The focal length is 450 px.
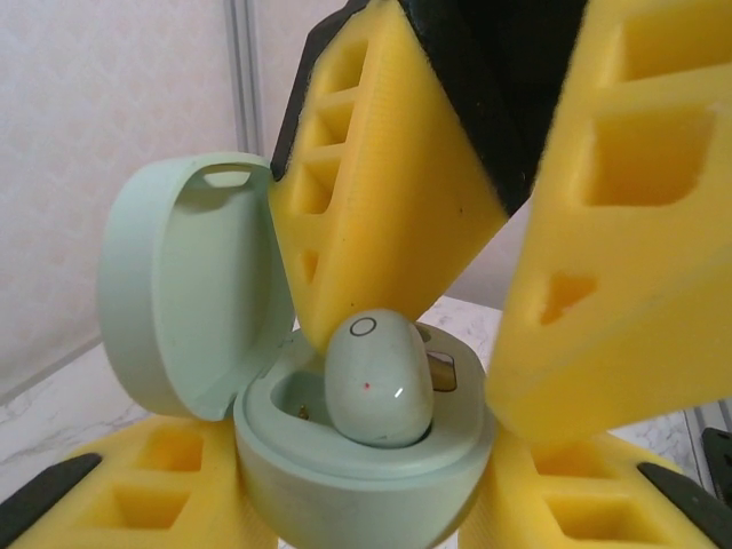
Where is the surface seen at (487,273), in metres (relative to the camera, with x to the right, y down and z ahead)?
(0.210, 0.001, 0.754)

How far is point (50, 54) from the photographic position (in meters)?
0.484

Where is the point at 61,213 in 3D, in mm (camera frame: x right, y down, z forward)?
(-369, -73, 538)

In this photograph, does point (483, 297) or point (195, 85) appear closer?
point (195, 85)

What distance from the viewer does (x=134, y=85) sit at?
23.16 inches

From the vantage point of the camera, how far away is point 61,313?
0.571 m

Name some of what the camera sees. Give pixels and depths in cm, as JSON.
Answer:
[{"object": "charging case", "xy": [292, 451], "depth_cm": 5.3}]

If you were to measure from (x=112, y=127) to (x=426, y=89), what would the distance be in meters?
0.615

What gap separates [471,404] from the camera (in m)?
0.064

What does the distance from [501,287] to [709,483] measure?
383 millimetres

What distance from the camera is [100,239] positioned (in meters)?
0.596

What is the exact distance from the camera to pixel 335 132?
83mm

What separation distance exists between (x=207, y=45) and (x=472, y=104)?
0.724 m

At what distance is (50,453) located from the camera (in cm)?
43.9

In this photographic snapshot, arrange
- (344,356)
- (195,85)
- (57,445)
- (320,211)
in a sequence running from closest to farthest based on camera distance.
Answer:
(344,356)
(320,211)
(57,445)
(195,85)

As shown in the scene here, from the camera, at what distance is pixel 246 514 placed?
6.1 cm

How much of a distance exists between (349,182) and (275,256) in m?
0.033

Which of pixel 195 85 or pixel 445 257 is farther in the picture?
pixel 195 85
